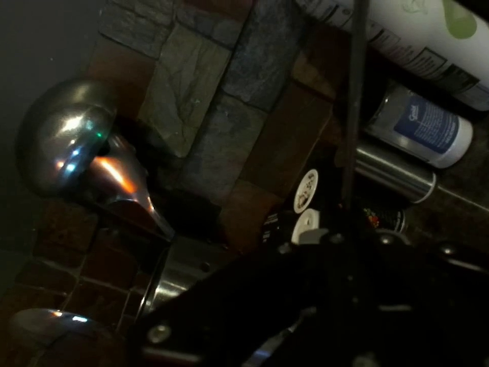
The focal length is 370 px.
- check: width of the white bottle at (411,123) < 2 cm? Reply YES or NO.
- NO
